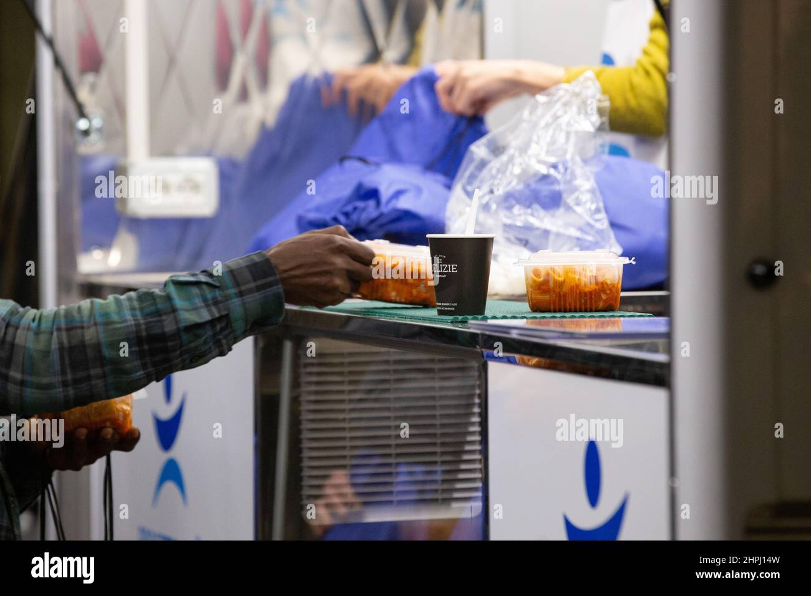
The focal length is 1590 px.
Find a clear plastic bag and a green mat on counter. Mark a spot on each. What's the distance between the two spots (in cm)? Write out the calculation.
Clear plastic bag: at (538, 181), depth ≈ 220.8 cm
Green mat on counter: at (490, 312), depth ≈ 186.8 cm
Difference in the image plane ≈ 19.9 cm
Depth difference = 220.8 - 186.8 = 34.0 cm
Total distance = √(difference in the image plane² + depth difference²) = √(19.9² + 34.0²) = 39.4 cm
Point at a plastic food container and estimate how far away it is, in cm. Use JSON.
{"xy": [573, 280], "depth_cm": 184.7}
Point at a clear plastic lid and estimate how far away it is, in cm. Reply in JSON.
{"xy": [575, 259], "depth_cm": 184.7}
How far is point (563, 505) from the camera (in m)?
1.649
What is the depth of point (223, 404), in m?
2.362
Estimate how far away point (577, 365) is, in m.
1.570
